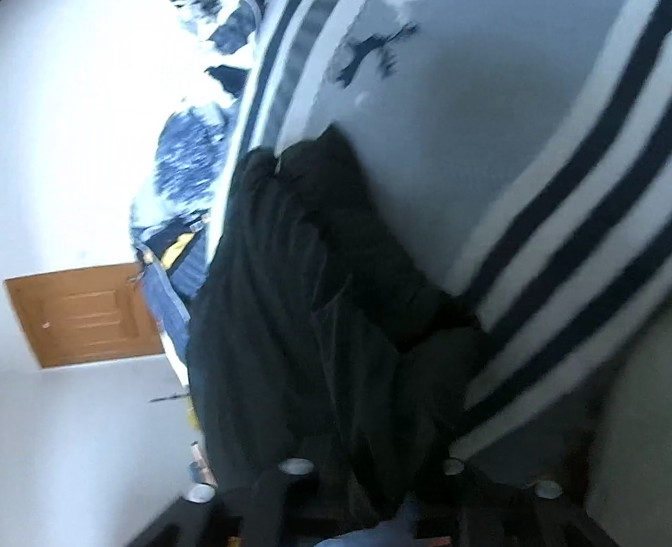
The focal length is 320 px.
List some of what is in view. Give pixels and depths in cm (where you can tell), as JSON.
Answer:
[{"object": "garment", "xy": [309, 316]}, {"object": "wooden door", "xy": [88, 316], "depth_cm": 205.2}]

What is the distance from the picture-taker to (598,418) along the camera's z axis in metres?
0.085

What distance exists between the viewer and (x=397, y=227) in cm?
19.6

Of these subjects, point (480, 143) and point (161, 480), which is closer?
point (480, 143)

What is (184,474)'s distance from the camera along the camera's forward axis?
1821 mm

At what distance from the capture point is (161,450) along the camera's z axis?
1.901m

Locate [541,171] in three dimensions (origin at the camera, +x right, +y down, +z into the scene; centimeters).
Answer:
(8.5, -4.7, 11.3)

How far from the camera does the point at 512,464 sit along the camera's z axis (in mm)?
115

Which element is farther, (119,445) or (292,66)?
(119,445)

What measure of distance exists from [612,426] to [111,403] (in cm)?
296.5

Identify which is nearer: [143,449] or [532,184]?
[532,184]

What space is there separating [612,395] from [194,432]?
2640 millimetres

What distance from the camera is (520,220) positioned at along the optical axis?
0.406 ft

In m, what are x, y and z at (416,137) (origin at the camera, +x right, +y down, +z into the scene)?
(0.046, -0.083, 0.179)

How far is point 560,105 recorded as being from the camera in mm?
101

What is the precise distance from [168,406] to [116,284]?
3.462 feet

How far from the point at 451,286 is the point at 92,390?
3040mm

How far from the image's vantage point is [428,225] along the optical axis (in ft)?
0.567
